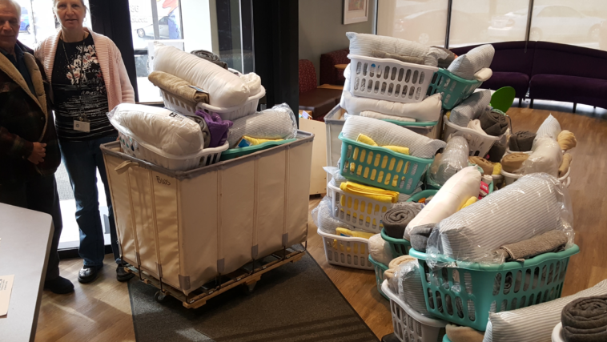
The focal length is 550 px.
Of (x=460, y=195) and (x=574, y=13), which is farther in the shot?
(x=574, y=13)

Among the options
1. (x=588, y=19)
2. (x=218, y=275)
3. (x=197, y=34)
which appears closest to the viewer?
(x=218, y=275)

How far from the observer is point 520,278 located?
5.55ft

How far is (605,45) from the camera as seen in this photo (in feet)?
24.9

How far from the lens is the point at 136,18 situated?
306cm

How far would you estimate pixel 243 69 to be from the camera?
11.9 ft

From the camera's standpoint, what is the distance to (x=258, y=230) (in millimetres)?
2729

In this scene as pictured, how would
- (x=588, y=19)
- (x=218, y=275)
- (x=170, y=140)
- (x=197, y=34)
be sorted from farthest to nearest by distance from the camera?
(x=588, y=19), (x=197, y=34), (x=218, y=275), (x=170, y=140)

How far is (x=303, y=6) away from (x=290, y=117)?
3533mm

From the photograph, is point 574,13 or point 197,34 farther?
point 574,13

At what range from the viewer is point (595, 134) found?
5981mm

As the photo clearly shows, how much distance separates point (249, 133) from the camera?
266 centimetres

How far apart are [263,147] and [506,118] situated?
5.44ft

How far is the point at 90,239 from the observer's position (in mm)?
2906

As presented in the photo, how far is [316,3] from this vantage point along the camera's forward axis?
6.36m

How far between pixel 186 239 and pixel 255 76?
0.86 metres

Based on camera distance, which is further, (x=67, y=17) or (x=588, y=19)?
(x=588, y=19)

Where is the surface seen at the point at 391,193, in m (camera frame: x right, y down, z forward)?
(0.45, 0.11, 2.77)

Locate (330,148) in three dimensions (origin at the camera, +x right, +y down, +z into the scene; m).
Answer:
(0.16, -0.13, 3.28)

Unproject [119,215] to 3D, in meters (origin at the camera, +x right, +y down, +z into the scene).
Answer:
(-0.89, 0.22, 2.67)

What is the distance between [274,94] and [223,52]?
0.44m

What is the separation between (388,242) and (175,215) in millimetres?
956

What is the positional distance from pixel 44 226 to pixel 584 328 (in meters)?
1.56
